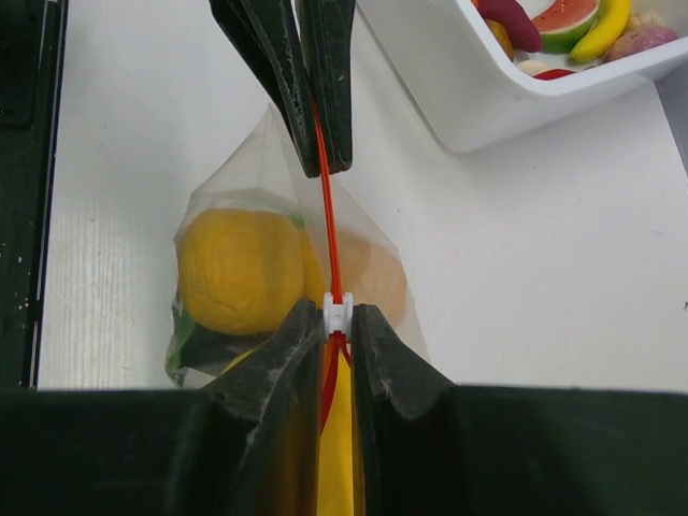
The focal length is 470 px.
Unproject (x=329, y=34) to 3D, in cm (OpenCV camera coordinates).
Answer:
(-0.4, -6.4, 13.3)

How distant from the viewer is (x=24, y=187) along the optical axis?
37.1 centimetres

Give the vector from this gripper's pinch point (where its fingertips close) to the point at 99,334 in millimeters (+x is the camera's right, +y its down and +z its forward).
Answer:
(-185, 41, 204)

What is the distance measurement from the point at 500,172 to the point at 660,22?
0.318 m

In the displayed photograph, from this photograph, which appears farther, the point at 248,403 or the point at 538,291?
the point at 538,291

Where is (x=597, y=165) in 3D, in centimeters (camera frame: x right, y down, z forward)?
(29.6, -10.9, 53.6)

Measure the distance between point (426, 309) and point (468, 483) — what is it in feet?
1.317

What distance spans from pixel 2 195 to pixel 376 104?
34.6 cm

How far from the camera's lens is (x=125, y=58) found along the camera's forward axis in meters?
0.429

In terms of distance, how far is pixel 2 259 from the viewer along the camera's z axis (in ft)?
1.154

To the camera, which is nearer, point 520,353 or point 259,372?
point 259,372

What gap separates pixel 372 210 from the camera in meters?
0.445

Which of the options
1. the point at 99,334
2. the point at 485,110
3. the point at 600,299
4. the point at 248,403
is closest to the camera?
the point at 248,403

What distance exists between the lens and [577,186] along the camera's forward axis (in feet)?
1.702

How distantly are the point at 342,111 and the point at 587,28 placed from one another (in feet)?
1.838

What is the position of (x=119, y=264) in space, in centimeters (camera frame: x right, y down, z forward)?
(-18.0, 0.6, 37.3)

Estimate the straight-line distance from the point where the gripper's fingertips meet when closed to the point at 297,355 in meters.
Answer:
0.050

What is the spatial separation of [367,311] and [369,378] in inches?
1.91

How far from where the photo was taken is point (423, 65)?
1.452 ft

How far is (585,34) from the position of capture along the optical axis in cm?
56.3

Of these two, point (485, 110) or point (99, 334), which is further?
point (485, 110)

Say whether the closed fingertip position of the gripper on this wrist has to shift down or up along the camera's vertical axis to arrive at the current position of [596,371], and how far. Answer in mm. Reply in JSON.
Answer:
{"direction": "down", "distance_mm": 94}

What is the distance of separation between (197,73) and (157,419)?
18.45 inches

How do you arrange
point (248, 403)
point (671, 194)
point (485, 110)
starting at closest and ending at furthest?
point (248, 403), point (485, 110), point (671, 194)

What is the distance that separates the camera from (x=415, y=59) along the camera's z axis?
44.9 centimetres

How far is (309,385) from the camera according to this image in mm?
101

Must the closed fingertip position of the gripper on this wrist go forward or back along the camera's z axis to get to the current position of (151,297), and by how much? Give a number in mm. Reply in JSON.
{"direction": "forward", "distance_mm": 222}
